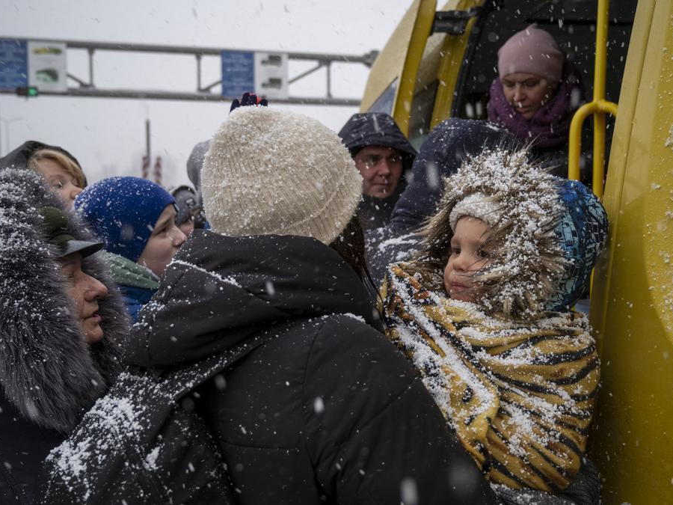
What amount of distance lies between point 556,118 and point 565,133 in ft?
0.31

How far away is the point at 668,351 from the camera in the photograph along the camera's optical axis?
1324 mm

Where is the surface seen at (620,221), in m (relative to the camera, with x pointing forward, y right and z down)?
(1.57, 0.69, -0.08)

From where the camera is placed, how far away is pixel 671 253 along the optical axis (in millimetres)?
1373

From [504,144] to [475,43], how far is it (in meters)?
1.51

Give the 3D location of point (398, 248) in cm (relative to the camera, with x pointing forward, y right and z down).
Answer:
(250, 24, -1)

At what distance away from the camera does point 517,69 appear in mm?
3202

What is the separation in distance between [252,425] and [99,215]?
187cm

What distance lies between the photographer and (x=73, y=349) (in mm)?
1802

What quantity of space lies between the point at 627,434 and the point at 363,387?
0.67m

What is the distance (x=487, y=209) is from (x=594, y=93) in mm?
576

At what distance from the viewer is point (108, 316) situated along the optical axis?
2.12m

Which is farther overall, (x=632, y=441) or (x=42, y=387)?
(x=42, y=387)

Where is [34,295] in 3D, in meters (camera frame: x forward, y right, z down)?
(1.74, -0.79, 0.11)

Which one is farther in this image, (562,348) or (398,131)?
(398,131)

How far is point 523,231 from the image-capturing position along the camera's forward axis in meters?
1.56

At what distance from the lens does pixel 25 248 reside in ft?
5.71

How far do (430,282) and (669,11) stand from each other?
0.88 metres

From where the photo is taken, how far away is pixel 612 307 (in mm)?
1548

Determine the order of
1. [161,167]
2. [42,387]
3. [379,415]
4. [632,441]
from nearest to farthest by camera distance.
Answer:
[379,415], [632,441], [42,387], [161,167]

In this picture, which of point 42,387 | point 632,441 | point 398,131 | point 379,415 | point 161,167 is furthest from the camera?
point 161,167

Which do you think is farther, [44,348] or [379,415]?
[44,348]

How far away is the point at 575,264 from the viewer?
5.04 feet
